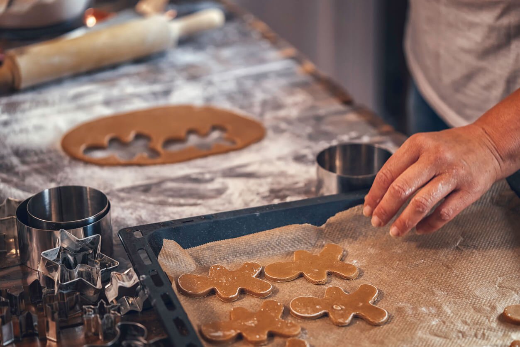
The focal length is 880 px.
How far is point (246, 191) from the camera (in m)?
1.05
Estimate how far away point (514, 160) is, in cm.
90.4
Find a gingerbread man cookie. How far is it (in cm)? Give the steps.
Pixel: (341, 306)
Opposite edges: (289, 305), (388, 314)
Size in pixels = √((388 − 289)² + (314 − 305)²) = 99 px
Real size ≈ 9.1 cm
Depth = focal length × real size ÷ size in pixels = 880 × 9.1 ÷ 99 = 80.9 cm
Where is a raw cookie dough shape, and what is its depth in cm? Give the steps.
Pixel: (162, 133)
Opposite edges: (61, 141), (262, 127)
Size in pixels = √((262 − 61)² + (141 − 127)²) = 201 px
Real size ≈ 27.7 cm
Depth = focal length × real size ÷ size in pixels = 880 × 27.7 ÷ 201 = 121.3 cm
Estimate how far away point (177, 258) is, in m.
0.86
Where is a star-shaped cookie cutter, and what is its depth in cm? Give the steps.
Pixel: (75, 265)
Opposite edges: (39, 263), (116, 266)
Size in pixels = √((116 − 39)² + (266 − 263)²) = 77 px
Real size ≈ 7.3 cm
Depth = focal length × real size ÷ size in pixels = 880 × 7.3 ÷ 77 = 83.4 cm
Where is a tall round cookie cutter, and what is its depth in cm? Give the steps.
Pixel: (50, 236)
Opposite edges: (18, 236), (110, 216)
Size in pixels = √((110 − 18)² + (236 − 216)²) = 94 px
Real size ≈ 9.2 cm
Depth = focal length × real size ÷ size in pixels = 880 × 9.2 ÷ 94 = 86.1 cm
